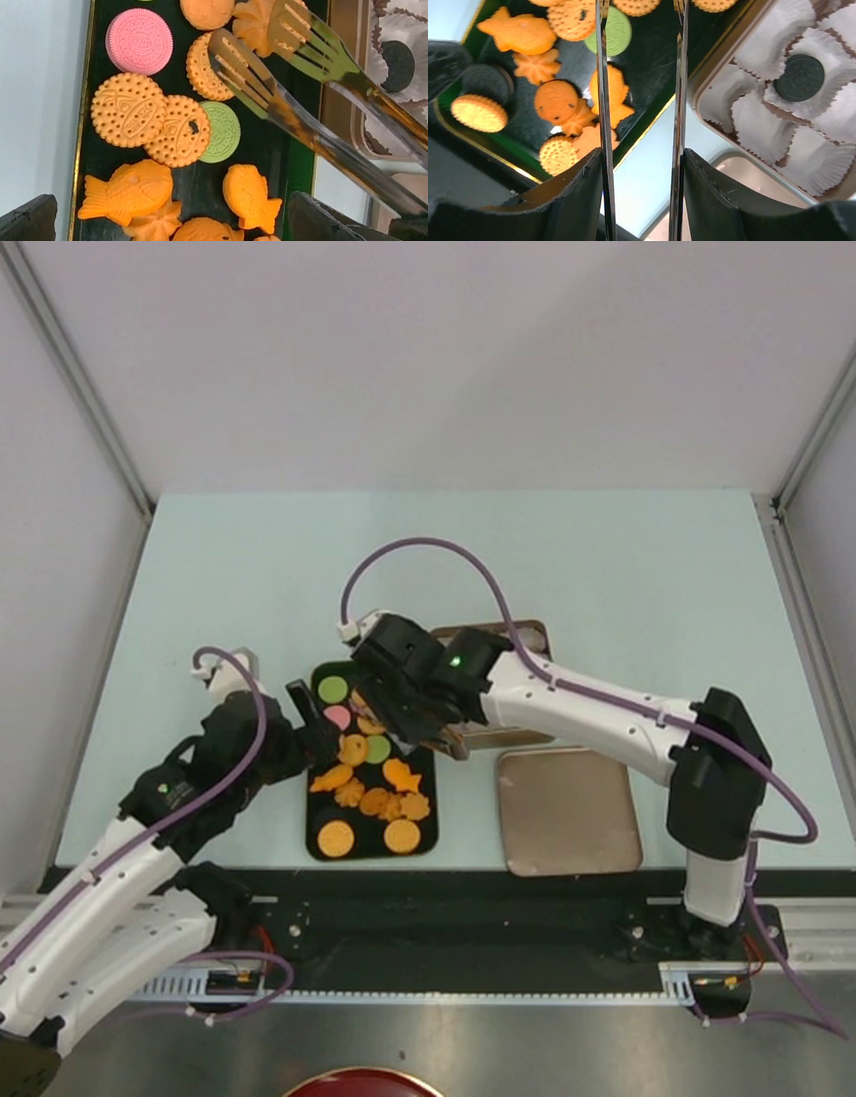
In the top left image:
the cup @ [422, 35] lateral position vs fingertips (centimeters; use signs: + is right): 23
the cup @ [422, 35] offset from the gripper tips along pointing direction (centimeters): 23
